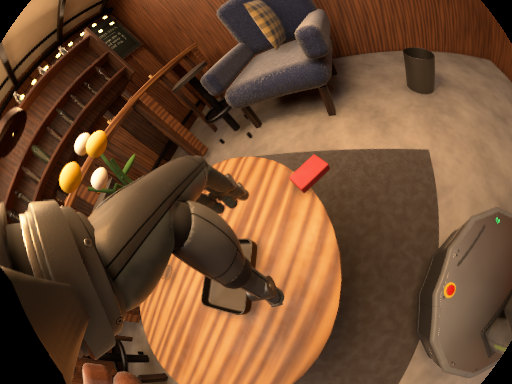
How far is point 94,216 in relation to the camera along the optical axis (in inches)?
2.03

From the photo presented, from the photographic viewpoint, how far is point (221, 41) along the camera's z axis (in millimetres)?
1802

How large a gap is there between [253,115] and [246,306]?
1491 millimetres

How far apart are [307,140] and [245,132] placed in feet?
2.372

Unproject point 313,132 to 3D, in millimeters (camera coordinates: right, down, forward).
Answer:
(416, -431, 1197)

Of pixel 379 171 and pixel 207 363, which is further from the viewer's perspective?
pixel 379 171

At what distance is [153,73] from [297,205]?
3102 mm

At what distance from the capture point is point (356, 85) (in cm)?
118.8

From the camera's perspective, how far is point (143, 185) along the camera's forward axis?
74 mm

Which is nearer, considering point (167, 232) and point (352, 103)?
point (167, 232)

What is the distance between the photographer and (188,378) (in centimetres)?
28.4

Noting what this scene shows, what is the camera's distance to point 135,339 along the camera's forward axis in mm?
1124

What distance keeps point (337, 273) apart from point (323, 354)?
2.025 ft

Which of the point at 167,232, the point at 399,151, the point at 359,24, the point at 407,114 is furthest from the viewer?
the point at 359,24

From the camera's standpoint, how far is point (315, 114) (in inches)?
50.40

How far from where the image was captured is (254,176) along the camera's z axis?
537 millimetres

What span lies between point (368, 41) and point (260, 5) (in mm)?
1281

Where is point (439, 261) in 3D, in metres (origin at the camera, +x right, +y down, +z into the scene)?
(0.616, 0.233, 0.335)

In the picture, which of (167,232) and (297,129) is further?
(297,129)

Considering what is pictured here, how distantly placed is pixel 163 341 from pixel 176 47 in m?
3.342

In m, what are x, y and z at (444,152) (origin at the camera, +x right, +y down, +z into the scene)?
(1.055, -0.221, 0.576)

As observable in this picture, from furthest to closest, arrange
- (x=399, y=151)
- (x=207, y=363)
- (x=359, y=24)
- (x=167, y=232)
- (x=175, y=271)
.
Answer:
(x=359, y=24)
(x=399, y=151)
(x=175, y=271)
(x=207, y=363)
(x=167, y=232)

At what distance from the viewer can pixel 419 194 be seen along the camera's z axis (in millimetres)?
607
